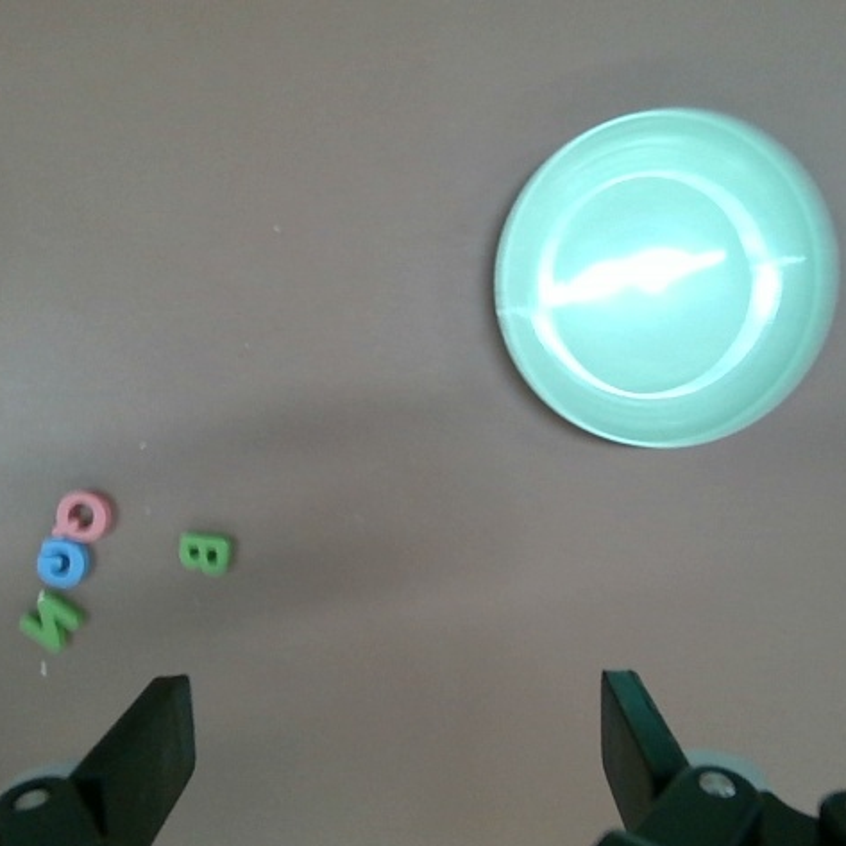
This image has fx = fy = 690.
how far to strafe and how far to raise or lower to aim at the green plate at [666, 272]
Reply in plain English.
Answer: The horizontal and vertical correction to target the green plate is 15.3 cm right and 12.7 cm up.
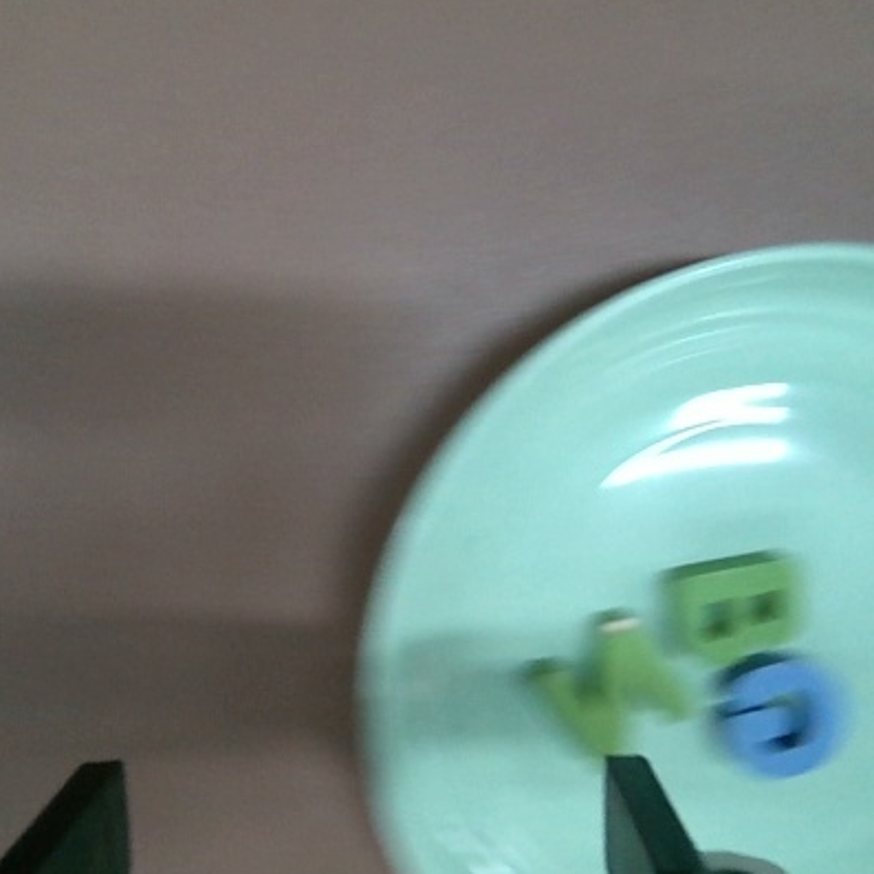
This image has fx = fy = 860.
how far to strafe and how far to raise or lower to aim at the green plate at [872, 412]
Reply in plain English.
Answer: The horizontal and vertical correction to target the green plate is 12.0 cm right and 6.7 cm up.
